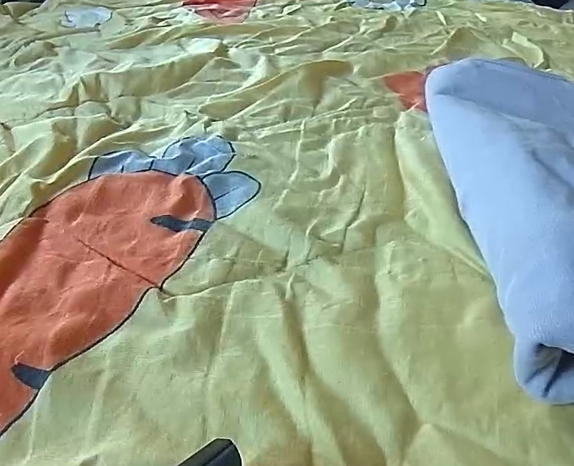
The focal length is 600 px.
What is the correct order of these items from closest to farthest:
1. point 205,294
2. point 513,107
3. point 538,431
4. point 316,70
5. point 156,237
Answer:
point 538,431 < point 205,294 < point 156,237 < point 513,107 < point 316,70

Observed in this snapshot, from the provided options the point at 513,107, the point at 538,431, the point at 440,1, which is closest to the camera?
the point at 538,431

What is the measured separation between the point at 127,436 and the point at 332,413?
0.063m

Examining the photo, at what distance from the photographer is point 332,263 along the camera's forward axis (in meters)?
0.232

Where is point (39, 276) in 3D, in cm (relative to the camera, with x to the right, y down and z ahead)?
(-10.2, 1.5, 22.9)

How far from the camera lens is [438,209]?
262mm

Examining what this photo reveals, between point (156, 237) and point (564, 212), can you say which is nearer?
point (564, 212)

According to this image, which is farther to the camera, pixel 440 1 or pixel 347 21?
pixel 440 1

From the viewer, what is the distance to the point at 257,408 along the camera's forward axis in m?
0.175

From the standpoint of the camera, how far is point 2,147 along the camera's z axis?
1.067 ft

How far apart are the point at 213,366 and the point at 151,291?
46mm

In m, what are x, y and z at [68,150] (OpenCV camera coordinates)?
(-0.121, -0.047, 0.311)

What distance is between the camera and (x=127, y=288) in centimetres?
22.2

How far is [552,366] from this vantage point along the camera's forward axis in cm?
16.6

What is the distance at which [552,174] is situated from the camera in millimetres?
209

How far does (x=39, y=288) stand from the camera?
0.222m

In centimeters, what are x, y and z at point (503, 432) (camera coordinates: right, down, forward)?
(6.3, 5.9, 16.1)

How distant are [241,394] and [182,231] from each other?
9.4 centimetres

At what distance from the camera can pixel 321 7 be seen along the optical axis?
0.597 m

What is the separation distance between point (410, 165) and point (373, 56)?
17.2cm

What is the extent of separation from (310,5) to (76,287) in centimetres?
47.7

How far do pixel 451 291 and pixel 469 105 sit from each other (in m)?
0.116
